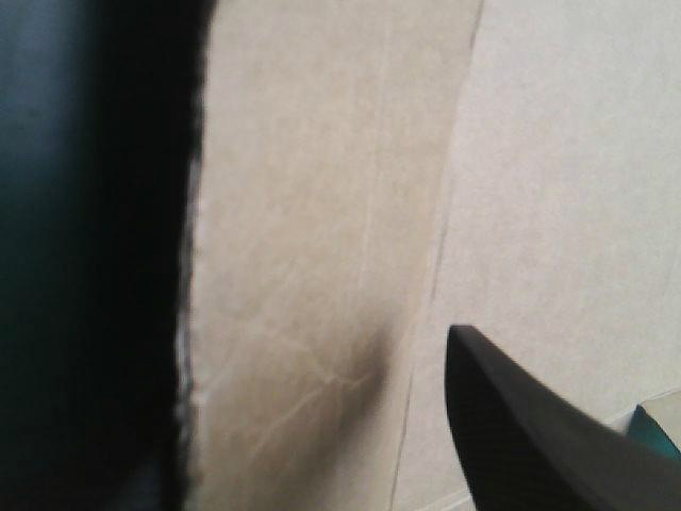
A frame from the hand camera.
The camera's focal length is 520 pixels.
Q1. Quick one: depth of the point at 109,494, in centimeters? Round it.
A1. 6 centimeters.

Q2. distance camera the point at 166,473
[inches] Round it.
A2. 3 inches.

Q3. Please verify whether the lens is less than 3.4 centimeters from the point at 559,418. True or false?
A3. False.

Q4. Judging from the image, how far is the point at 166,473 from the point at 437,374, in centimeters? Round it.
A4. 12 centimeters.

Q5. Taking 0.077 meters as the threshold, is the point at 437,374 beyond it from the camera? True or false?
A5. True.

